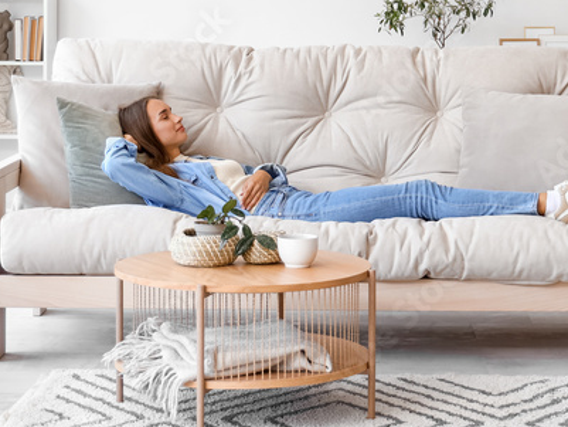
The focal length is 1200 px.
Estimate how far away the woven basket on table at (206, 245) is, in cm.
304.7
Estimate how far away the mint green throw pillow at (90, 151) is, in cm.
376.6
